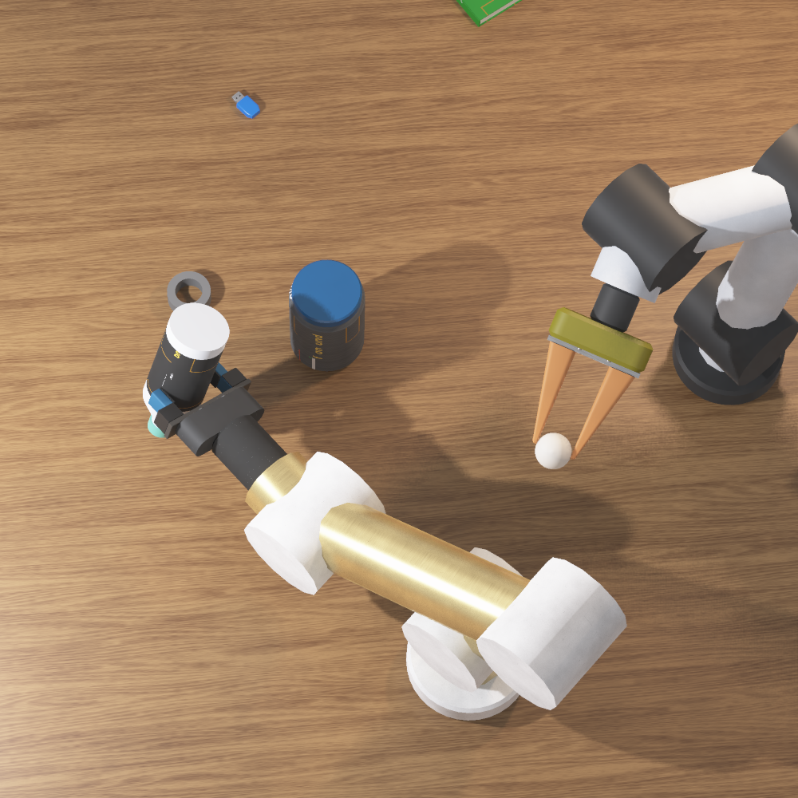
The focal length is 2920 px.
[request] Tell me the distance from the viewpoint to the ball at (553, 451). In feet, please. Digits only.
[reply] 10.4
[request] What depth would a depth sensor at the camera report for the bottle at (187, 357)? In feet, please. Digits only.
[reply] 10.4
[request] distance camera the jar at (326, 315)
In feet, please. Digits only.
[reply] 10.8
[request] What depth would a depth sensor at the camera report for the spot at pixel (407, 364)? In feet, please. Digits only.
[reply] 11.2
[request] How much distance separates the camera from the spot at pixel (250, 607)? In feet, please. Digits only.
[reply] 10.8
